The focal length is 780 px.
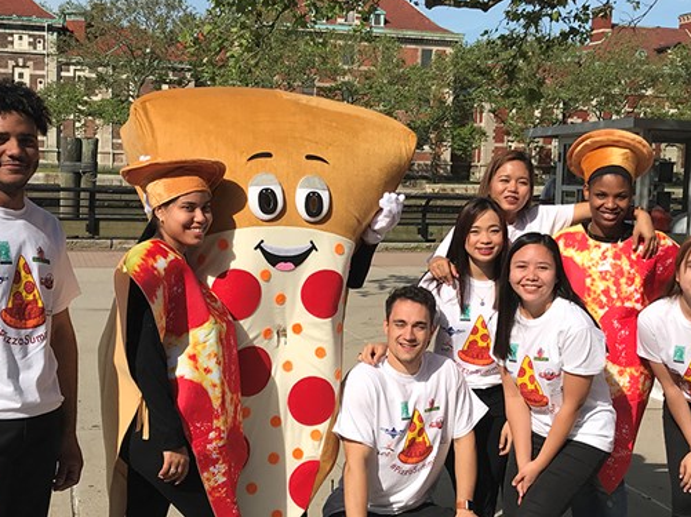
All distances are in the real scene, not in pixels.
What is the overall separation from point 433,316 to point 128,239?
11076 millimetres

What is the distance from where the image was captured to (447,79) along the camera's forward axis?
122ft

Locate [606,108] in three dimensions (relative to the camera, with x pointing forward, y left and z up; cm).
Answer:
(3592, -1186, 686)

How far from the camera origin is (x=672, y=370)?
2880mm

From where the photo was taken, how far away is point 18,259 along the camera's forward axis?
2.11 m

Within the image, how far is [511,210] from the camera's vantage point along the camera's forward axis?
317cm

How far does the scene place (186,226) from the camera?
242 centimetres

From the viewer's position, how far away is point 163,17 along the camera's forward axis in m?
30.4

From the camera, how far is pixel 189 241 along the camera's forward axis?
7.97 feet

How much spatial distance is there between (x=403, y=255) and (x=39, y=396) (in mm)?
11738

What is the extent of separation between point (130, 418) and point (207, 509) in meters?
0.38

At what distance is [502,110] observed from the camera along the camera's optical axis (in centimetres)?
4019

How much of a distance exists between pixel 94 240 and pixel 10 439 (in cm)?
1112

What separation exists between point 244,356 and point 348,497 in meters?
0.59

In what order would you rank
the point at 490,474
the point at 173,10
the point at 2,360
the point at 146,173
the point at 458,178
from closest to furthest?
the point at 2,360
the point at 146,173
the point at 490,474
the point at 173,10
the point at 458,178

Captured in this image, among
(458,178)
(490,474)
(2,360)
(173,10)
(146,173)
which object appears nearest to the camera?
(2,360)

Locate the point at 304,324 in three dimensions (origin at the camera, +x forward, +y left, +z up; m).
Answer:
(2.85, 0.15, -0.24)

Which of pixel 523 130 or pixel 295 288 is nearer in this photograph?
pixel 295 288

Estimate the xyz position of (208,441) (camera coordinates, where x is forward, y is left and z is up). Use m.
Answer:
(2.41, 0.42, -0.56)

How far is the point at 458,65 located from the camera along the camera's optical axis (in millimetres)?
36510

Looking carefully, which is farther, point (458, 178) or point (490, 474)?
point (458, 178)

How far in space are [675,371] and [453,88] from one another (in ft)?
119

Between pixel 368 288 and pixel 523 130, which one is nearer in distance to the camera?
pixel 368 288
